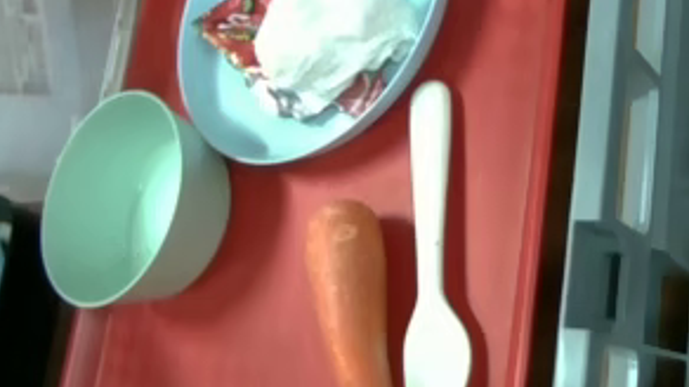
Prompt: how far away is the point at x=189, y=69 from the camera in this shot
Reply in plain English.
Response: It's about 46.8 cm away.

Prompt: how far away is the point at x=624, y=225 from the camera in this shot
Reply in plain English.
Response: It's about 21.0 cm away.

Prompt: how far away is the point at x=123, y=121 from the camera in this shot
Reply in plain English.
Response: It's about 46.4 cm away.

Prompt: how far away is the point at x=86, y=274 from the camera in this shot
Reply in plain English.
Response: It's about 45.5 cm away.

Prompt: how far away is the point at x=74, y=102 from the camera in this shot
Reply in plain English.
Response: It's about 52.0 cm away.

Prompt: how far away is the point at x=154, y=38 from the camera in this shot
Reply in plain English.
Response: It's about 51.7 cm away.

